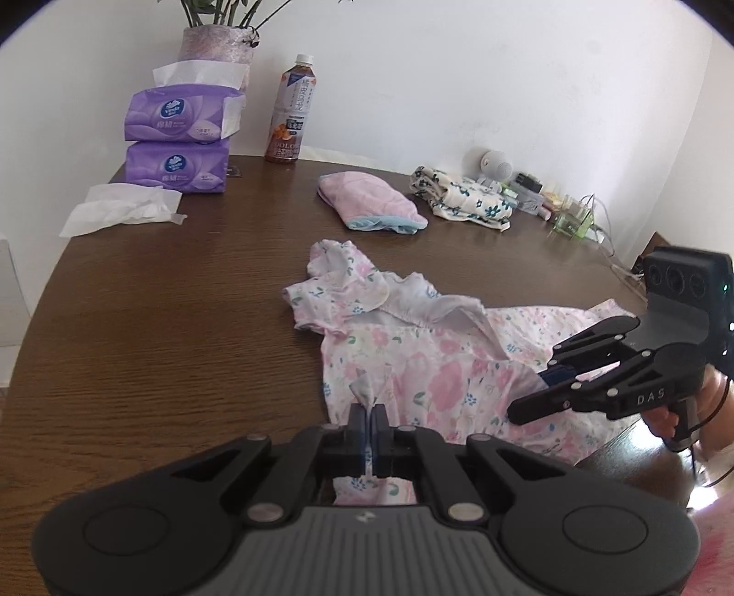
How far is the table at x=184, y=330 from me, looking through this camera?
216 millimeters
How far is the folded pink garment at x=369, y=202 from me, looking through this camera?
414 millimeters
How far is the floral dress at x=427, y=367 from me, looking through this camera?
227 millimeters
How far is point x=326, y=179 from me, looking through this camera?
461 millimeters
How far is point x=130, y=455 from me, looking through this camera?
141 millimeters
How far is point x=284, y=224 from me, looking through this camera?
371 millimeters
